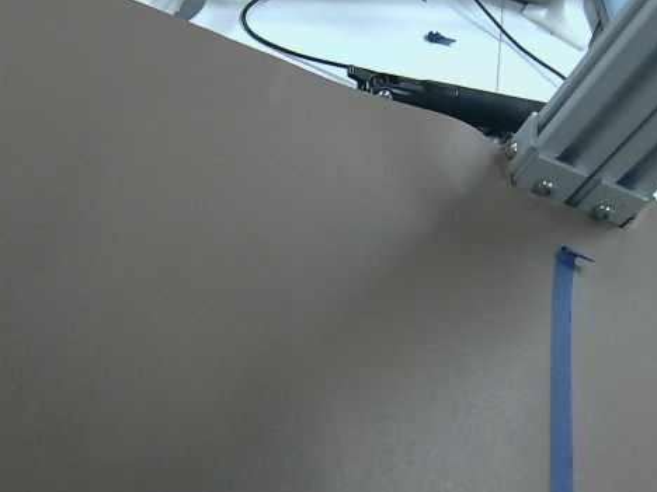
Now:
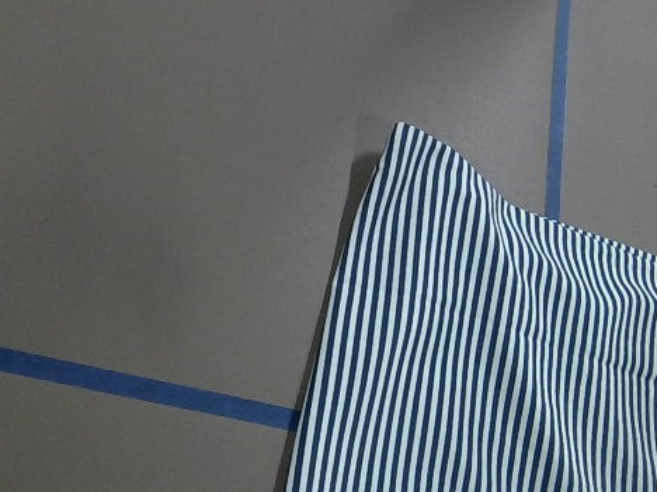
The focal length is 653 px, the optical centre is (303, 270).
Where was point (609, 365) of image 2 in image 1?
out of view
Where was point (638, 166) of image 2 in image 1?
out of view
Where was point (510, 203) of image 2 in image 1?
out of view
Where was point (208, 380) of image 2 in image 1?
out of view
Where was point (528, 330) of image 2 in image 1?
out of view
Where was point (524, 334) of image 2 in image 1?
out of view
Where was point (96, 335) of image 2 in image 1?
out of view
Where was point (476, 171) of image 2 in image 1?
out of view
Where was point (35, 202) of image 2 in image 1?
out of view
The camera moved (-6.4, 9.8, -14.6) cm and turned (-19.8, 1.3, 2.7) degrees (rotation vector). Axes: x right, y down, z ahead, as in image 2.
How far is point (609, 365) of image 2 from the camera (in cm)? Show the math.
Match in image 1: out of view, so can't triangulate
Depth ≈ 36.1 cm
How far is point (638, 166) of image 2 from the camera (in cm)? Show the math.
Match in image 1: out of view, so can't triangulate
Depth ≈ 40.9 cm
